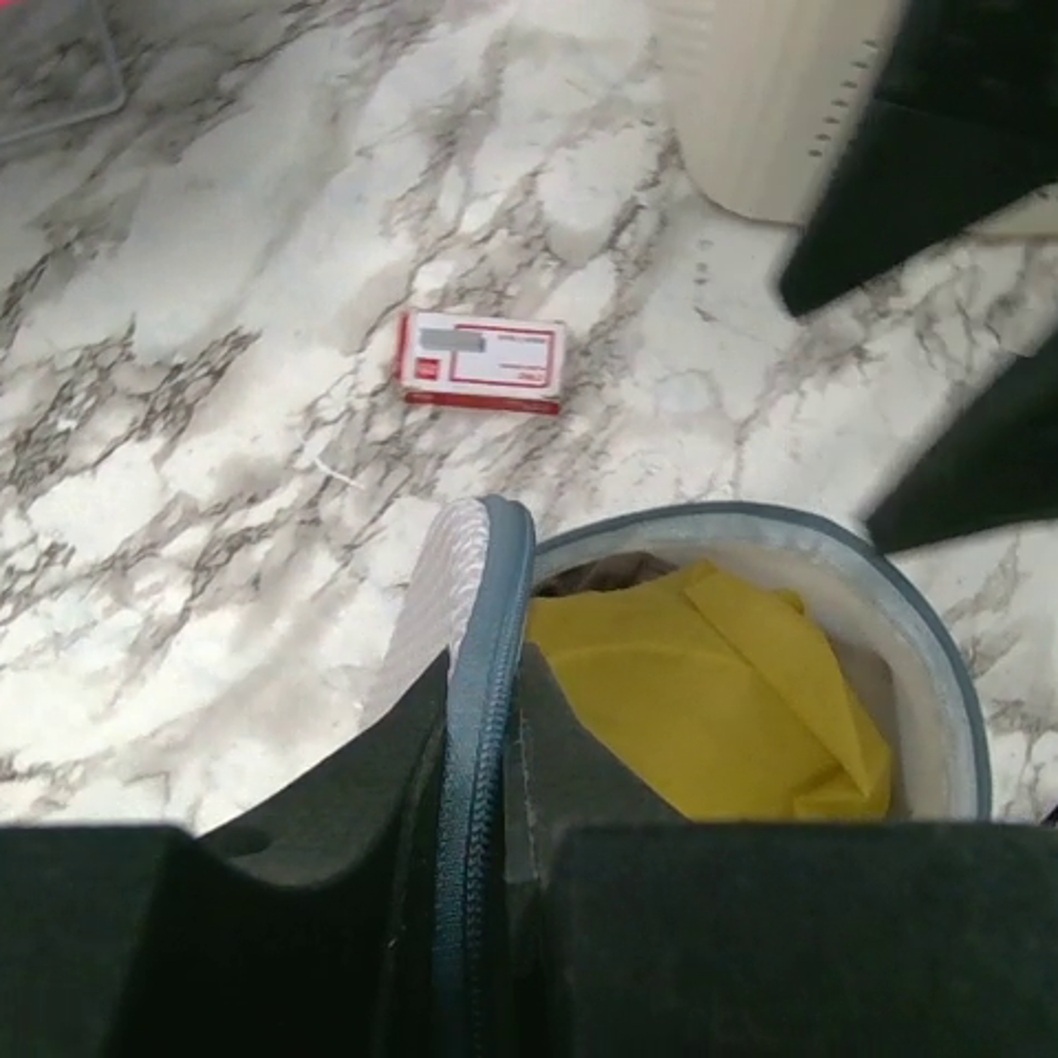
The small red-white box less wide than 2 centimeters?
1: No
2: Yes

1

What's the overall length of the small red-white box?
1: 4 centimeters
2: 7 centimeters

2

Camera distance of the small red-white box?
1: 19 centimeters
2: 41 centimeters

2

